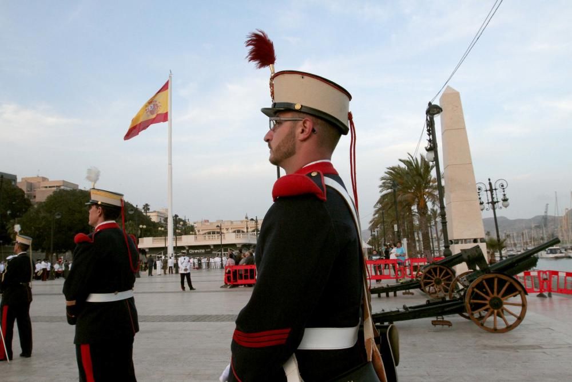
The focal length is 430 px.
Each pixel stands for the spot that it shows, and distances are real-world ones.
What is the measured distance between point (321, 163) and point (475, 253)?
7.22m

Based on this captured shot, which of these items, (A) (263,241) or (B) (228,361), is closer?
(A) (263,241)

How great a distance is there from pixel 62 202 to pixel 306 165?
5986cm

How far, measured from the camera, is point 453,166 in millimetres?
14375

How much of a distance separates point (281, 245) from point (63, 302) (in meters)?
15.4

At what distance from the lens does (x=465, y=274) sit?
8.51m

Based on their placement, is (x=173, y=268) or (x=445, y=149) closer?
(x=445, y=149)

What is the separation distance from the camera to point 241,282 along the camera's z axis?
61.9 ft

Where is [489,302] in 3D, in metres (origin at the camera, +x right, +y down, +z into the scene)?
(3.39, 1.85, 7.16)

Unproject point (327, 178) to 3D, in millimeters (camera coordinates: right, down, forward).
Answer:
(162, -49, 1682)

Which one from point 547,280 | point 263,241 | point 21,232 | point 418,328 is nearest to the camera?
point 263,241

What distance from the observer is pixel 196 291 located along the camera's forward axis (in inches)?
690

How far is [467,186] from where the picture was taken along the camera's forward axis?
14297 mm

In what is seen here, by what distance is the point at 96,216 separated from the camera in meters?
4.04

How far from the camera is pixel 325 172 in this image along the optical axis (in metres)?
1.73

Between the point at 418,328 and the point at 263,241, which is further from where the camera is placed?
the point at 418,328

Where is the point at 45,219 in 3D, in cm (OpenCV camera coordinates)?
(-2925, 348, 5222)

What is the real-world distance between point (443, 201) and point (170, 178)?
2242 cm

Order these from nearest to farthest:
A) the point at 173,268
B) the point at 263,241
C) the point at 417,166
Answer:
the point at 263,241
the point at 417,166
the point at 173,268

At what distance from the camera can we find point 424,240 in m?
28.3

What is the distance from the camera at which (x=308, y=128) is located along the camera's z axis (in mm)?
1753

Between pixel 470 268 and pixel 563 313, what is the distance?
2357 mm

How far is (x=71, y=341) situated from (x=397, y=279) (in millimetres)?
12139
